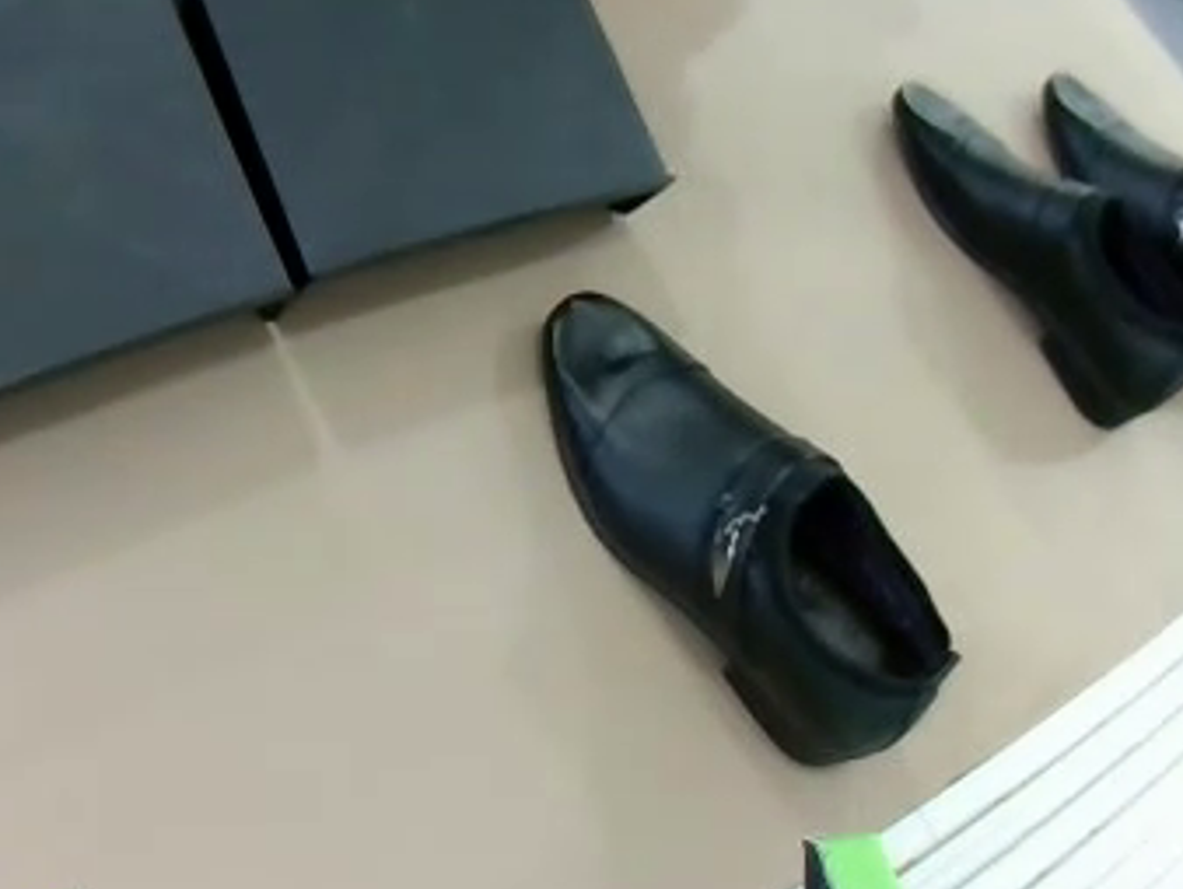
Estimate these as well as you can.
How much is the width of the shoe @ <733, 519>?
Around 10.3cm.
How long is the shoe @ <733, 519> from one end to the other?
Around 26.8cm.
